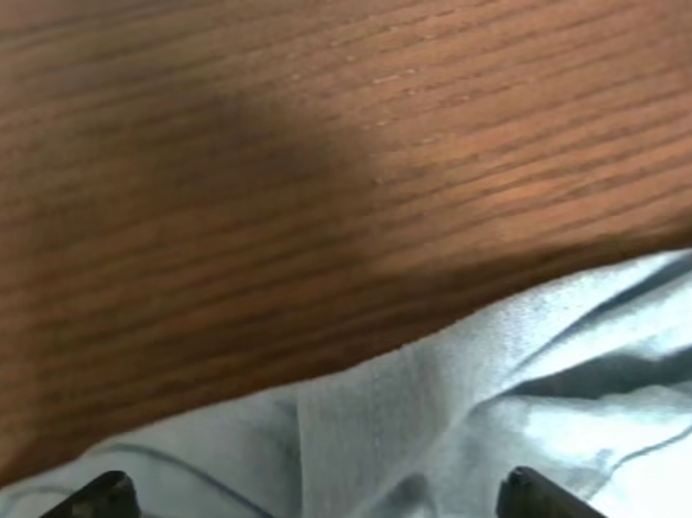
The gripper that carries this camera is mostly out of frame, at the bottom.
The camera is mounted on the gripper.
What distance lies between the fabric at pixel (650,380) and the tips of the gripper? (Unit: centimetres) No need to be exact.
10cm.
